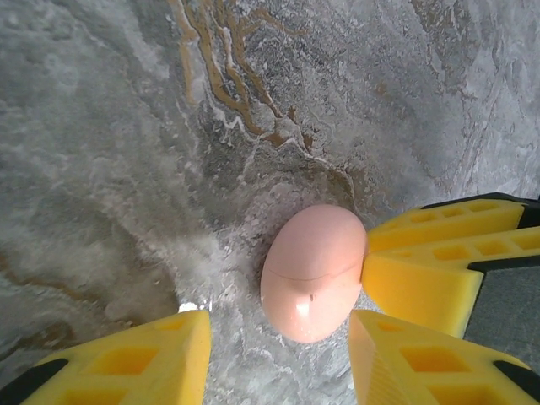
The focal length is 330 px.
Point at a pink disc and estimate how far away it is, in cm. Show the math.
Pixel: (312, 270)
Edges: (282, 335), (345, 209)
Span in the image = √((345 − 282)² + (335 − 209)²) = 141 px
Real span ≈ 4.8 cm
Distance = focal length × real span / span in the image = 330 × 4.8 / 141 = 11.2 cm
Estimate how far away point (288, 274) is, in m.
0.103
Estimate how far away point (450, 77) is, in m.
0.186
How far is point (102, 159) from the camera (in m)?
0.073
